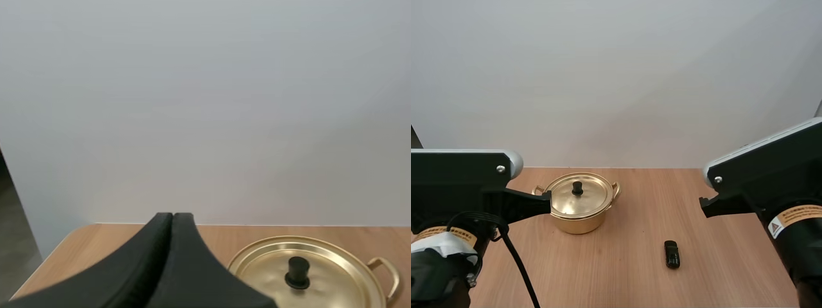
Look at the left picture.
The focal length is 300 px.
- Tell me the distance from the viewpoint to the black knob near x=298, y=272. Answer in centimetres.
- 31.7 cm
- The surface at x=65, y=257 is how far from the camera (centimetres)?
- 51.6 cm
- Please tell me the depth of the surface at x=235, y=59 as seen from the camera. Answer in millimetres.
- 459 mm
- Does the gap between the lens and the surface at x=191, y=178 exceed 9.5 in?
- yes
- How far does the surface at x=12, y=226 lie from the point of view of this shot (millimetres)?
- 2008 mm
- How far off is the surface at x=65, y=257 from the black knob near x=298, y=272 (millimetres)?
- 394 mm
